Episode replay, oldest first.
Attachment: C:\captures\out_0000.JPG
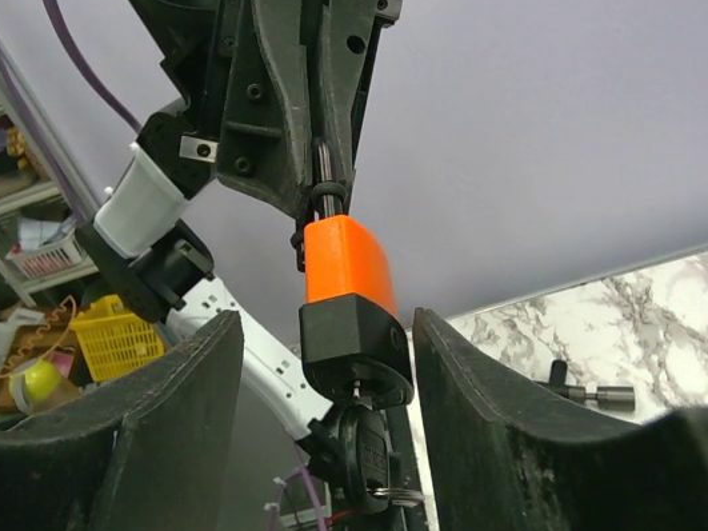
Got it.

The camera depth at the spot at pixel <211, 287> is 55.8 centimetres.
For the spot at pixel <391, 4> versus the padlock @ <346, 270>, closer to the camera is the padlock @ <346, 270>.
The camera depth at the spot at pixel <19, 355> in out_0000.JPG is 205.7 centimetres.
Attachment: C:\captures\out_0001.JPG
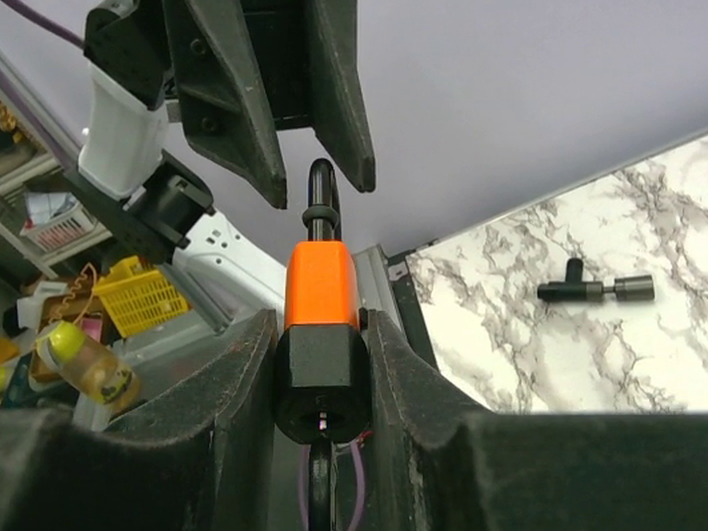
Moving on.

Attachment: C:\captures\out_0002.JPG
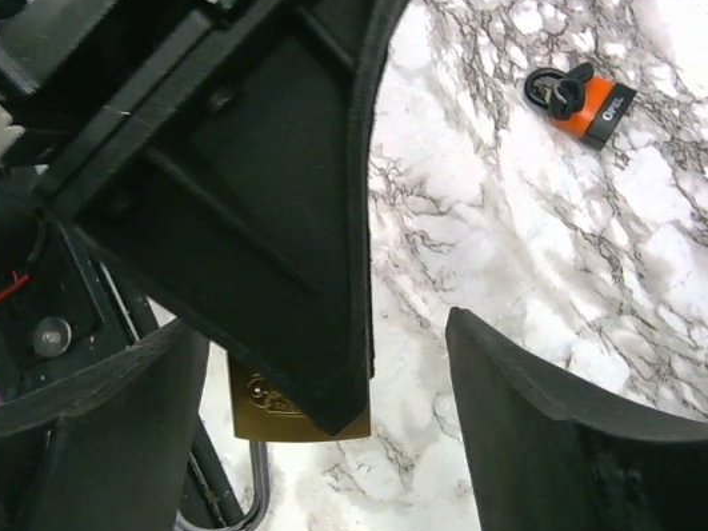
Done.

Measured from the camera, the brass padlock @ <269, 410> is 13.7 centimetres away.
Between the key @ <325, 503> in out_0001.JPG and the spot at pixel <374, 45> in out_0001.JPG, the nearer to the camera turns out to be the key @ <325, 503> in out_0001.JPG.
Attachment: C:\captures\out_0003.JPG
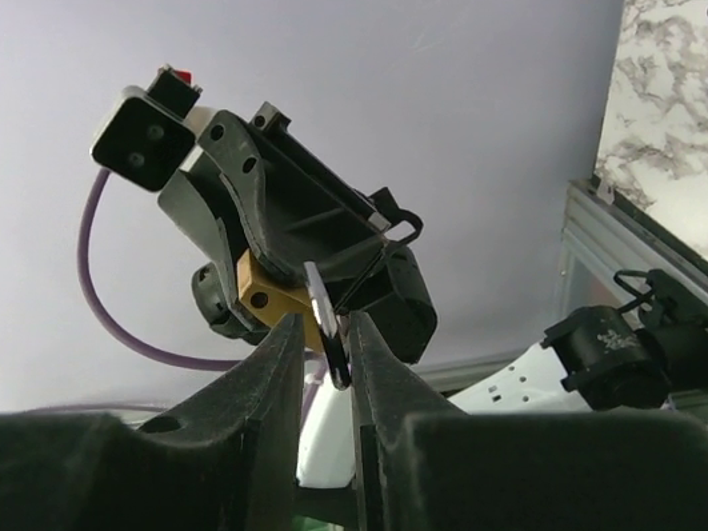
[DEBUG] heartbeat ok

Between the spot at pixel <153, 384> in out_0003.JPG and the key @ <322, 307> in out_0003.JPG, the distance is 71.1 centimetres.
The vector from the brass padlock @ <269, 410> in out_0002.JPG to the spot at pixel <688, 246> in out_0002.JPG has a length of 33.9 centimetres.
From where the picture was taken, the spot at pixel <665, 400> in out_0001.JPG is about 52.9 centimetres away.
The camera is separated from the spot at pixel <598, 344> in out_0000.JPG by 71.2 centimetres.
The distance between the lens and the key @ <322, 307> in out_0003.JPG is 15.9 centimetres.
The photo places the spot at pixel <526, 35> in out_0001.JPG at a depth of 67.9 centimetres.
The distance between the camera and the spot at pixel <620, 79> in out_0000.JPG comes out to 68.7 centimetres.
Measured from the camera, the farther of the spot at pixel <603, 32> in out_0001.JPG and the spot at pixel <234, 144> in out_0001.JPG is the spot at pixel <603, 32> in out_0001.JPG.
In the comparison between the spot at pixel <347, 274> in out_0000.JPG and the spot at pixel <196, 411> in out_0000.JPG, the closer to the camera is the spot at pixel <196, 411> in out_0000.JPG.
